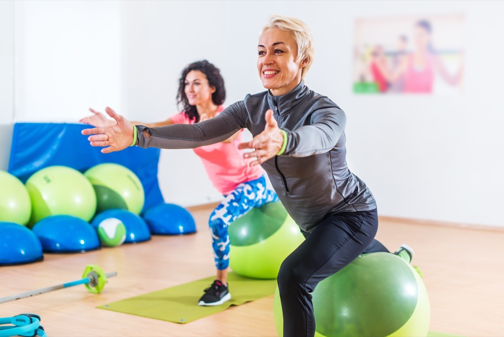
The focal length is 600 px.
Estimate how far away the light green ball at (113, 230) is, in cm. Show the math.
Opposite edges: (111, 217), (111, 247)
Actual size ≈ 24.4 cm
Size in pixels = 247 - 217 = 30 px
Depth = focal length · actual size / size in pixels = 600 · 24.4 / 30 = 488.0 cm
